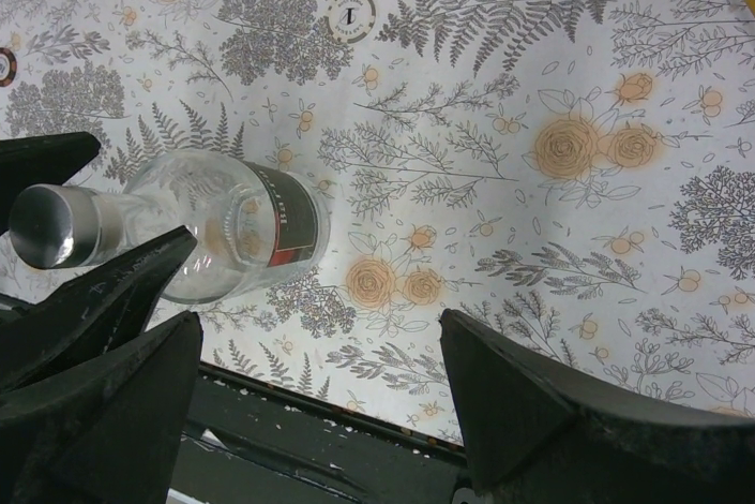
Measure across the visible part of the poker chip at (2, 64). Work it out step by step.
True span ≈ 3.8 cm
Edge pixels: (2, 48), (2, 86)
Span in the image = 86 - 48 = 38 px
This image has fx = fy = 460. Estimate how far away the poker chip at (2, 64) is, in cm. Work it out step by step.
Depth = focal length × true span / span in the image = 460 × 3.8 / 38 = 46.0 cm
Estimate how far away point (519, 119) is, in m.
0.332
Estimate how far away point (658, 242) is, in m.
0.310
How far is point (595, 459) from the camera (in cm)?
6.4
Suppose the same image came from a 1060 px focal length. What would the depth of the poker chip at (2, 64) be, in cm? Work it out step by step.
Depth = focal length × true span / span in the image = 1060 × 3.8 / 38 = 106.0 cm
